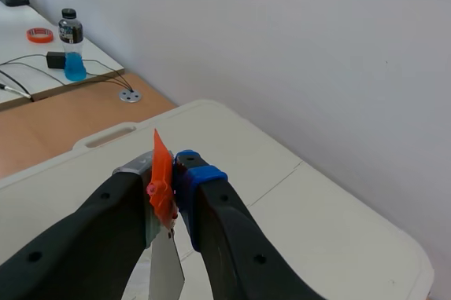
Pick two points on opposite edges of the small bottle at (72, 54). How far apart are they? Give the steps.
Real size: about 22.2 cm
Opposite edges: (69, 9), (75, 80)
Size in the image = sqrt((75 - 69)^2 + (80 - 9)^2) = 71 px
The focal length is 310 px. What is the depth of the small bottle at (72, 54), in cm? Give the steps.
Distance from the camera = focal length * real size / size in the image = 310 * 22.2 / 71 = 96.9 cm
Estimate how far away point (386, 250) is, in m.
0.493
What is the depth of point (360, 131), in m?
0.640
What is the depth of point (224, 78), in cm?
84.1
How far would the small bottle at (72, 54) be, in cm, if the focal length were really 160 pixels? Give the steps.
Distance from the camera = focal length * real size / size in the image = 160 * 22.2 / 71 = 50.0 cm
